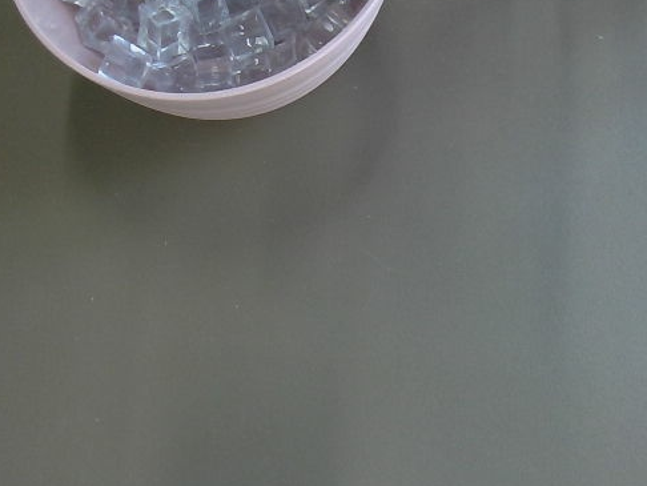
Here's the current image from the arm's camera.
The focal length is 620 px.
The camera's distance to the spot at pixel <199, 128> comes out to 37 cm.
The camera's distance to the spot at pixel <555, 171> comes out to 35 cm.
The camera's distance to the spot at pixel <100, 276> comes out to 36 cm.
